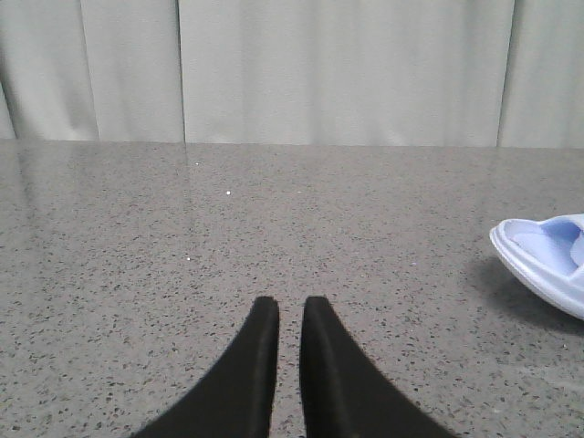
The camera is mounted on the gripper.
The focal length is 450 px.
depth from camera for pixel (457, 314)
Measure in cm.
27.5
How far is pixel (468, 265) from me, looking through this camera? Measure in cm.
33.1
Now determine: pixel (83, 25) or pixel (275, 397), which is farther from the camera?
pixel (83, 25)
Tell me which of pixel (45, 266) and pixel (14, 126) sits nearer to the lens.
pixel (45, 266)
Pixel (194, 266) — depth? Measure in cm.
32.4
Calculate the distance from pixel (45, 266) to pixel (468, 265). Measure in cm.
30.4
